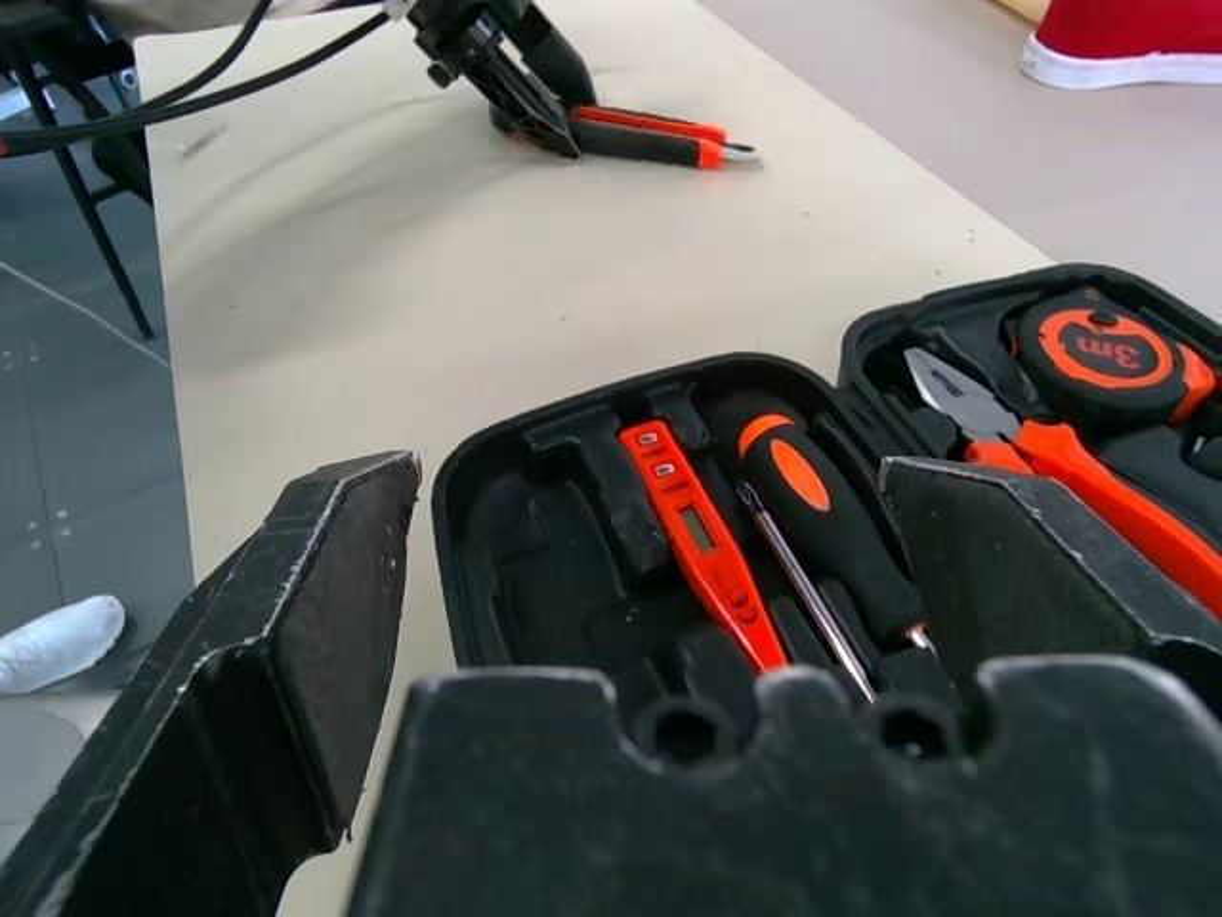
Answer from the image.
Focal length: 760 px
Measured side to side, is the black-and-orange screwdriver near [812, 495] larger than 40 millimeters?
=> no
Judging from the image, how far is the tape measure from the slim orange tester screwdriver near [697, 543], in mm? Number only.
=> 164
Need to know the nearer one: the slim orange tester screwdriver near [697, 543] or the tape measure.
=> slim orange tester screwdriver
